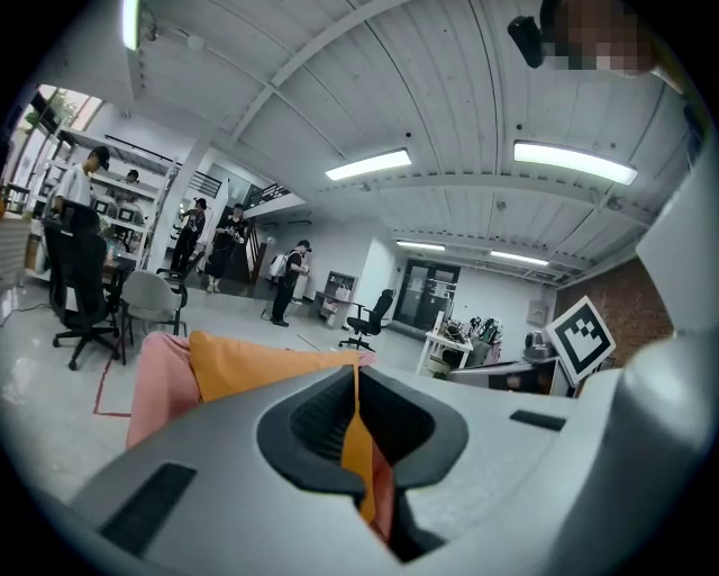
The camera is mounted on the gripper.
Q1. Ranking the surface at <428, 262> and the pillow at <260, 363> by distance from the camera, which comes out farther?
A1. It would be the surface at <428, 262>.

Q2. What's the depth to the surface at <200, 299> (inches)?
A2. Depth: 89.8 inches.

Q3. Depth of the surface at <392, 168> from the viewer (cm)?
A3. It's 212.7 centimetres away.

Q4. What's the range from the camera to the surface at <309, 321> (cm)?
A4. Roughly 374.9 centimetres.

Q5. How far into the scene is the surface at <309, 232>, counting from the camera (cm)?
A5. 507.6 centimetres or so.

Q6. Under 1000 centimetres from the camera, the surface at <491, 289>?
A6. Yep

